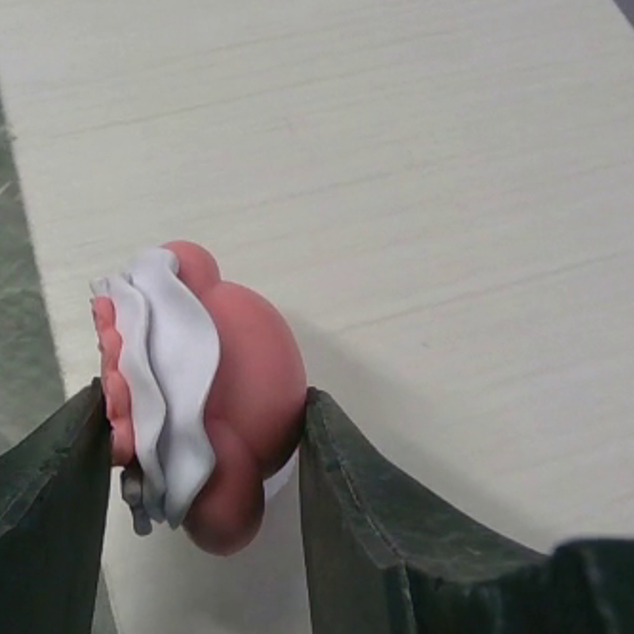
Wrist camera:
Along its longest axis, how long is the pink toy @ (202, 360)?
5.7 cm

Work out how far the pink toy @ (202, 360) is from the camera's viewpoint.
12.3 cm

